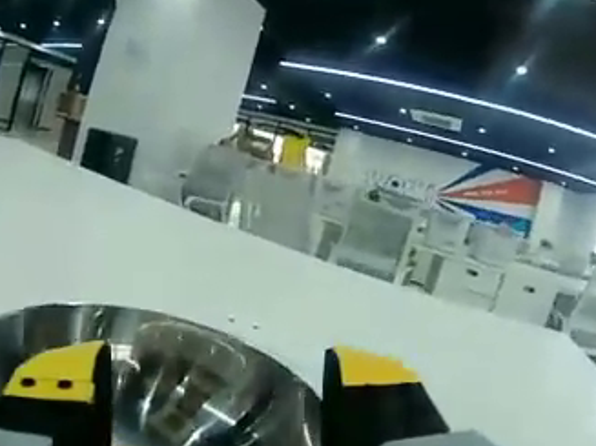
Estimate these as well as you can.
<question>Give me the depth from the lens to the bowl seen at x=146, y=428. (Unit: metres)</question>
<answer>Depth: 0.20 m.</answer>
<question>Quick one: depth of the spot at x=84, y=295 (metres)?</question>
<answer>It's roughly 0.42 m from the lens.</answer>
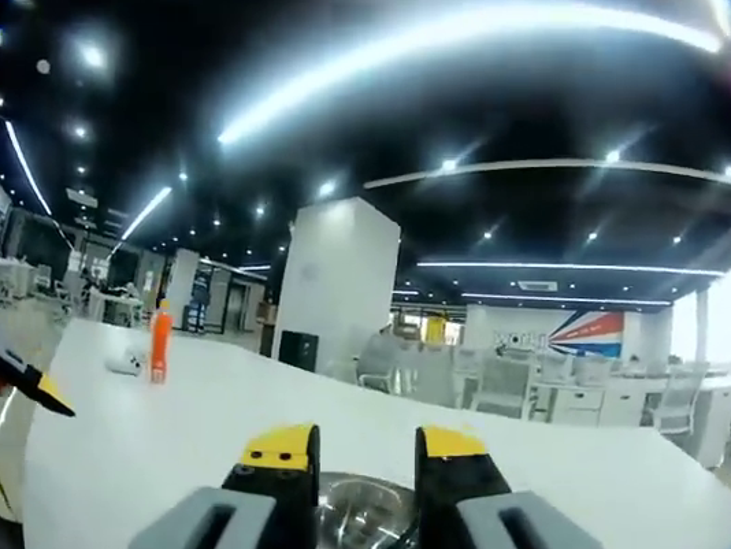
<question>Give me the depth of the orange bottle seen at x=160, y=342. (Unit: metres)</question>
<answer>Depth: 0.63 m.</answer>
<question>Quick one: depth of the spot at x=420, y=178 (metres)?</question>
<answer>It's roughly 3.13 m from the lens.</answer>
